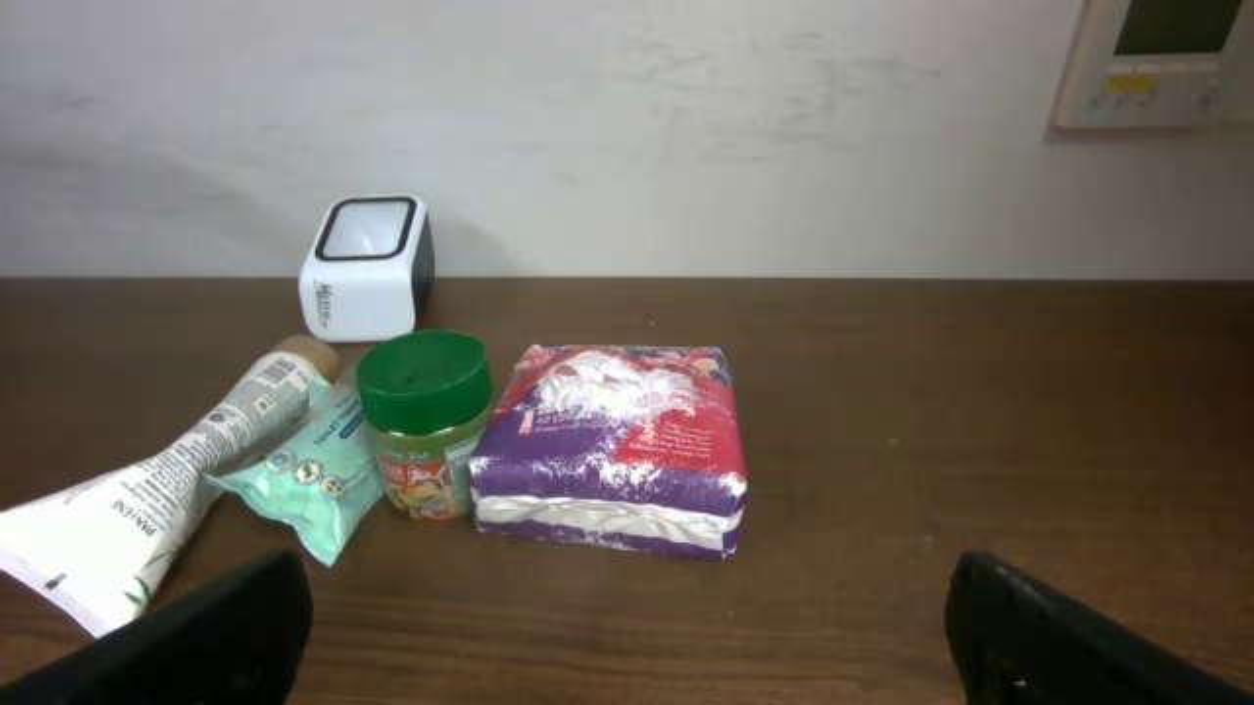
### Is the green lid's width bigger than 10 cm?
no

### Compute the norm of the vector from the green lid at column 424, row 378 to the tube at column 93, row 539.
15.7 cm

